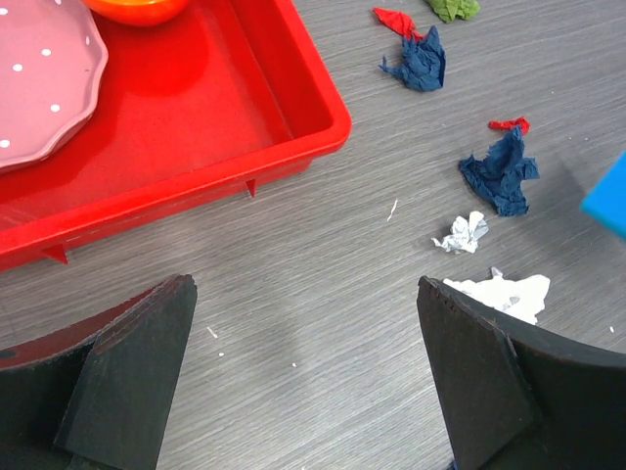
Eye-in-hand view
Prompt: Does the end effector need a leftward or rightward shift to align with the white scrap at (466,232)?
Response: right

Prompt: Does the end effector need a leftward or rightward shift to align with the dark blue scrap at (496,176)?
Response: right

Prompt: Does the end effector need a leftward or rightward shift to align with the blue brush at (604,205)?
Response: right

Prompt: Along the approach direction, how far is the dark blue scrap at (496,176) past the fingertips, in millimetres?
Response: about 184 millimetres

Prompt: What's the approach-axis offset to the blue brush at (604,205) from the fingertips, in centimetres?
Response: about 12.5 centimetres

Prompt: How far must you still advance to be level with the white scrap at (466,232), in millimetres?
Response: about 134 millimetres

